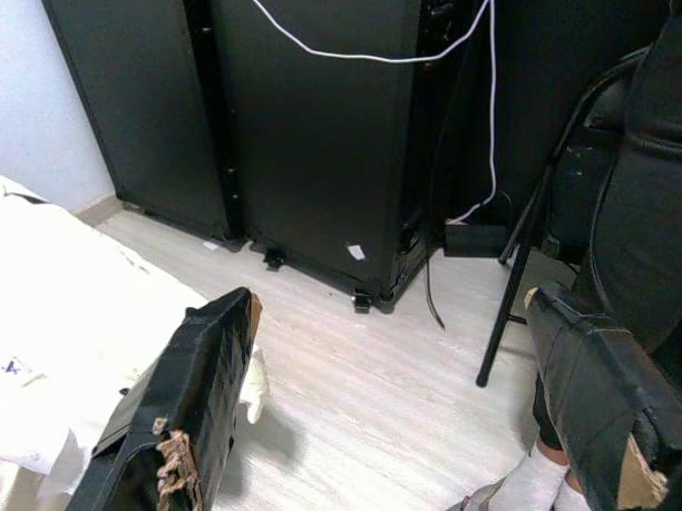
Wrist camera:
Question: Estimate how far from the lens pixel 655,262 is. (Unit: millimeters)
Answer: 463 millimeters

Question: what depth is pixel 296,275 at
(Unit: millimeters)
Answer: 1214 millimeters

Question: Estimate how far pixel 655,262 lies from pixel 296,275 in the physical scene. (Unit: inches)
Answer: 34.4 inches

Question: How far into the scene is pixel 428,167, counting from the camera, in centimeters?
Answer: 93.5 centimeters

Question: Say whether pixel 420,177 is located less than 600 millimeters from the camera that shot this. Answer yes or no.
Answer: No

